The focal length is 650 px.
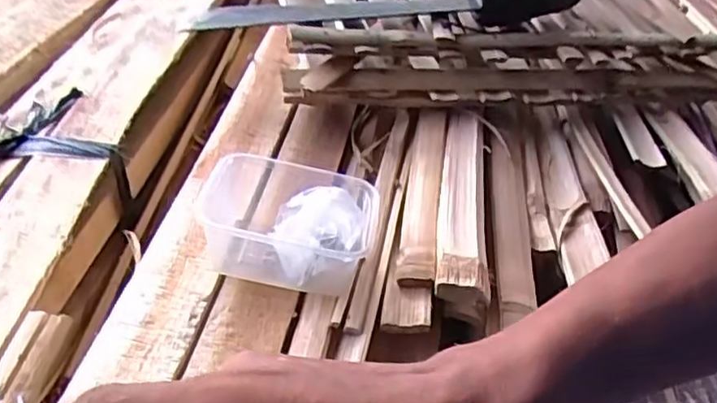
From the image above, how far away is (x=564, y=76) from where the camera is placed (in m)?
0.60

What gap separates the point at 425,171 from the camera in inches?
20.24

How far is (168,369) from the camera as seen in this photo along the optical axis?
1.222 ft

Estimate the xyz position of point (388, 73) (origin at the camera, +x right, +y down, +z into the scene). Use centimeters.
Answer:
(2.7, -11.0, 56.6)

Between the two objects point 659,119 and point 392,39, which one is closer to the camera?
point 392,39

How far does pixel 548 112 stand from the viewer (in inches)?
23.88

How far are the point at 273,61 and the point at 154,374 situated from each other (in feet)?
1.09

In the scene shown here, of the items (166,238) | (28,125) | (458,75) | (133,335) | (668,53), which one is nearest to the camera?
(133,335)

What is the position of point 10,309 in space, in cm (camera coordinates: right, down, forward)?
(-19.6, 6.2, 39.0)

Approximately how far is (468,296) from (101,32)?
45.1 cm

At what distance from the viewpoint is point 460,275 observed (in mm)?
417

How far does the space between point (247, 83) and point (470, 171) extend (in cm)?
21.4

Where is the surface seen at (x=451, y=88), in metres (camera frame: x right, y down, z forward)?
(0.084, -0.100, 0.572)

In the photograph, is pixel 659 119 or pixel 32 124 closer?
pixel 32 124

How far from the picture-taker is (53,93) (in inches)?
22.16

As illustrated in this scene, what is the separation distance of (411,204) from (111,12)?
40.3 cm

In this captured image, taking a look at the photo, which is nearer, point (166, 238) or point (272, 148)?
point (166, 238)

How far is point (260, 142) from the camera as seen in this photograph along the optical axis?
532mm

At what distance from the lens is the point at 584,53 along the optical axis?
605 mm

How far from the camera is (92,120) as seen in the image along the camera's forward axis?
520 mm

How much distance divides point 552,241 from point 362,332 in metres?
0.19

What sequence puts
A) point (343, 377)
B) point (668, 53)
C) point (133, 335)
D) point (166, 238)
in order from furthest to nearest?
point (668, 53) → point (166, 238) → point (133, 335) → point (343, 377)

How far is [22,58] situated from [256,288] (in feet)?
1.07
